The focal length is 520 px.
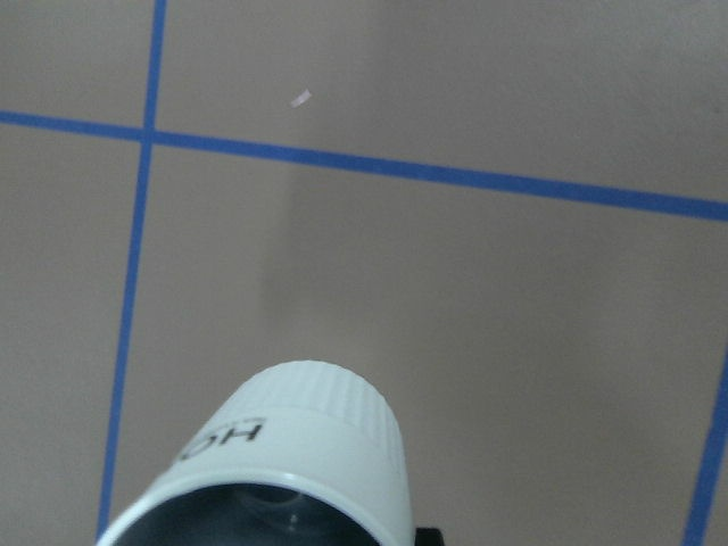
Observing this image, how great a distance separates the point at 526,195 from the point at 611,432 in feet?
0.449

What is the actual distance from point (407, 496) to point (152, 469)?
0.318 meters

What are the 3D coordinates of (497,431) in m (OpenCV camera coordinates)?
(0.077, 0.093, 0.303)

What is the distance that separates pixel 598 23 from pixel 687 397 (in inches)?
7.90

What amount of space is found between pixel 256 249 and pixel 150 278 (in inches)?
3.62

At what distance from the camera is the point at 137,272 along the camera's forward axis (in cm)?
39.0

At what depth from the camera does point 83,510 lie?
0.420 metres

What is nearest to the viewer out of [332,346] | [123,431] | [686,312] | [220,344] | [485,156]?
[686,312]

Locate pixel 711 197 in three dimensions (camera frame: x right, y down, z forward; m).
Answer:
(0.175, -0.037, 0.264)

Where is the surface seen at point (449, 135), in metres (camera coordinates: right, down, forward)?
(0.050, -0.079, 0.307)

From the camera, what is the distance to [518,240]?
0.968 feet

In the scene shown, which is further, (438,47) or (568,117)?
(438,47)

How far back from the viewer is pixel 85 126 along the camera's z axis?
1.300 ft

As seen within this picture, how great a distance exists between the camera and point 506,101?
0.295 metres

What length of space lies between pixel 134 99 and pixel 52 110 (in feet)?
0.273

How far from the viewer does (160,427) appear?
38.8cm

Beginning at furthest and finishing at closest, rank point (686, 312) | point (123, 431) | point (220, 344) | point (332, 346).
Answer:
point (123, 431) > point (220, 344) > point (332, 346) > point (686, 312)

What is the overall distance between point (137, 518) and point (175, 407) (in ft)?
0.931

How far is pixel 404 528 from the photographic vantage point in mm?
117

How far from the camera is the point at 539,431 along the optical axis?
0.295 meters

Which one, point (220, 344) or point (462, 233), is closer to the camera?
point (462, 233)

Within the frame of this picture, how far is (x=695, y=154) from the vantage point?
265mm

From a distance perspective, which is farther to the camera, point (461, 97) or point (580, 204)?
point (461, 97)
